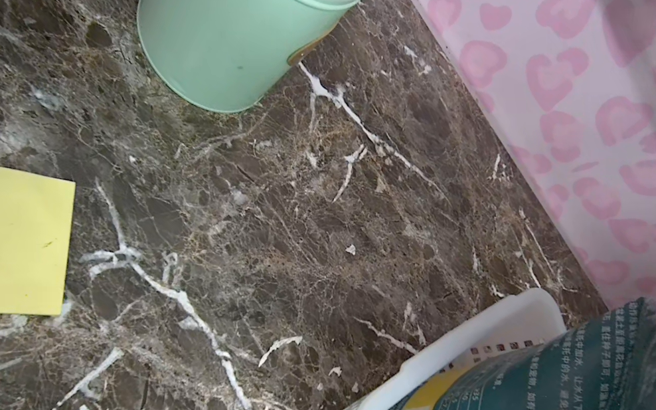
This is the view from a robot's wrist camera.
Question: Please report the distance between the lens and point [127, 105].
Answer: 32.8 centimetres.

Question: How far would I have to move to get from point [488, 317] to point [392, 206] in a straight line?
Answer: 15.3 centimetres.

Question: Tell me the distance from the viewpoint to point [425, 213].
Answer: 47.7 centimetres.

